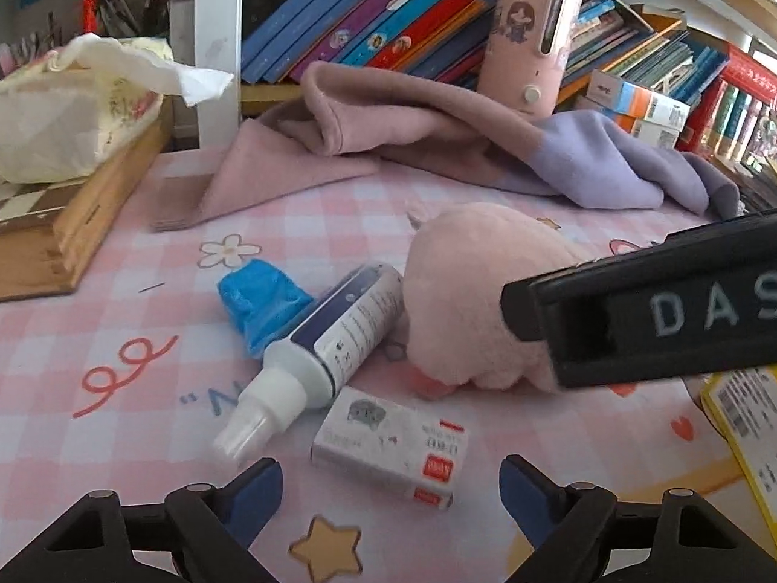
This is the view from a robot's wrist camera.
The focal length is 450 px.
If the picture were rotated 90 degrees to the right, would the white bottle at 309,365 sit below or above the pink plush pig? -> Above.
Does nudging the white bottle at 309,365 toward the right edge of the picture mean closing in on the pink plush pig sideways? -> Yes.
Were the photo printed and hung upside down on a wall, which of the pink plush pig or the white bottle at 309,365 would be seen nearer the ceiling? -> The white bottle.
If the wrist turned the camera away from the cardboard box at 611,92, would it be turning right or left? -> Left.
